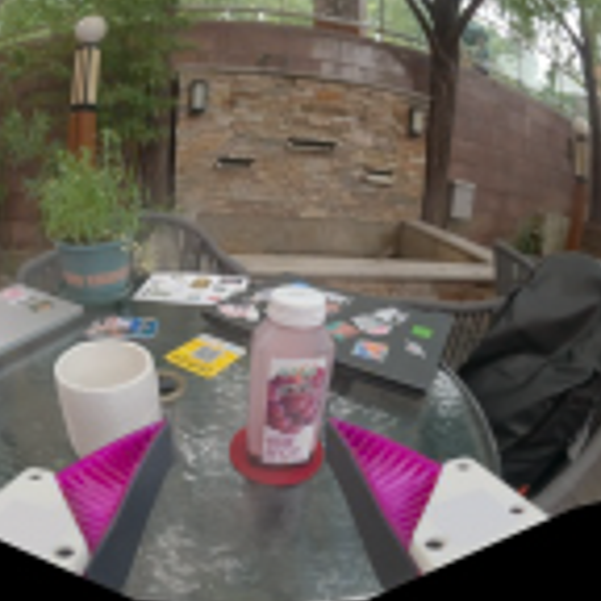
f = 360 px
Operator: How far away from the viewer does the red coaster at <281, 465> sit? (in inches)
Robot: Estimated at 12.2 inches.
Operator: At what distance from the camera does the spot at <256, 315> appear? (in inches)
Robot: 22.1 inches.
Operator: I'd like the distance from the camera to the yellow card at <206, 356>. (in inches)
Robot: Around 18.7 inches.
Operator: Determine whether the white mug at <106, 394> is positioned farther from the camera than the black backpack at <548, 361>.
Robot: No
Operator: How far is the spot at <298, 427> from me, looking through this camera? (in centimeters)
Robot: Depth: 28.6 centimeters.
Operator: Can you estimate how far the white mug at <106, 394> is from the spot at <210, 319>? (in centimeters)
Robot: About 33.4 centimeters.
